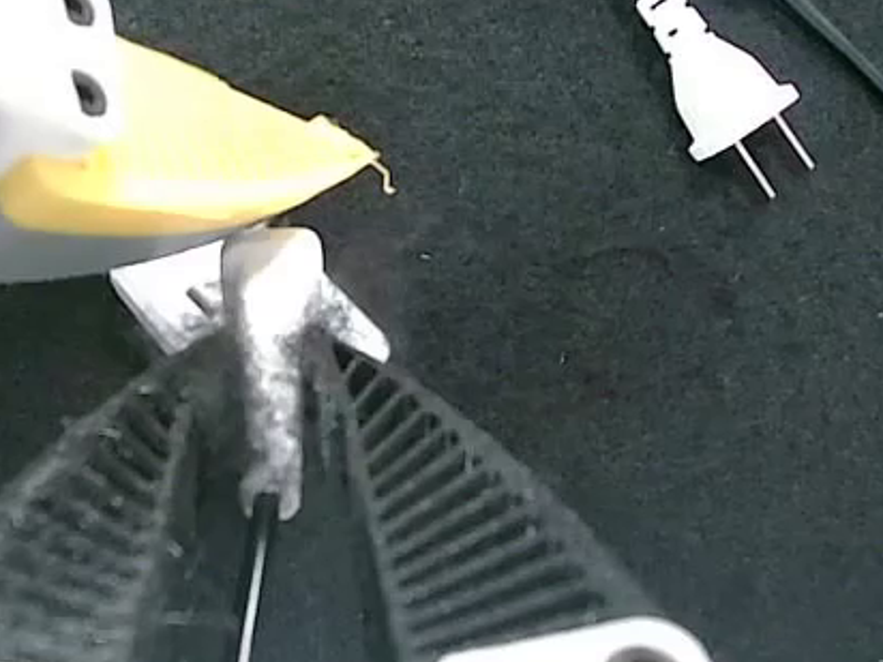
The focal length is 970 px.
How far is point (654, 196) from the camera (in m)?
0.214
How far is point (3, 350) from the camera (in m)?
0.181
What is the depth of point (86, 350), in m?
0.184
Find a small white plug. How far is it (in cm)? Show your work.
Pixel: (729, 97)
Opposite edges: (688, 128), (749, 56)
Size in pixels = sqrt((749 - 688)**2 + (128 - 56)**2) = 94 px
Physical size ~ 2.0 cm
Depth = focal length * physical size / size in pixels = 970 * 2.0 / 94 = 20.6 cm
